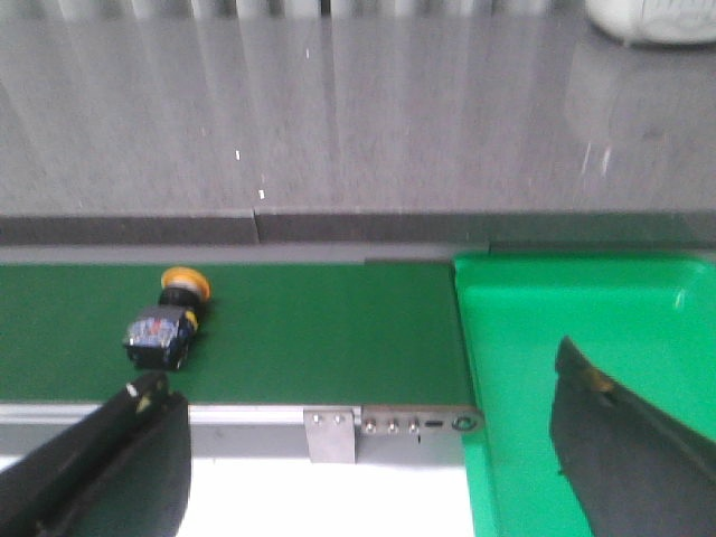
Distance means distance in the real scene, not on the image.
Query: Can you estimate how far the spot at (344, 473) is from the spot at (185, 237)?
Result: 10.2 inches
Query: I'm wondering how far the spot at (612, 399) is from the spot at (153, 491).
Result: 3.2 inches
Query: Depth check: which is nearer the camera, the spot at (344, 473) or the spot at (185, 237)?
Result: the spot at (344, 473)
Query: Which is the far one, the spot at (20, 152) or the spot at (612, 399)?
Result: the spot at (20, 152)
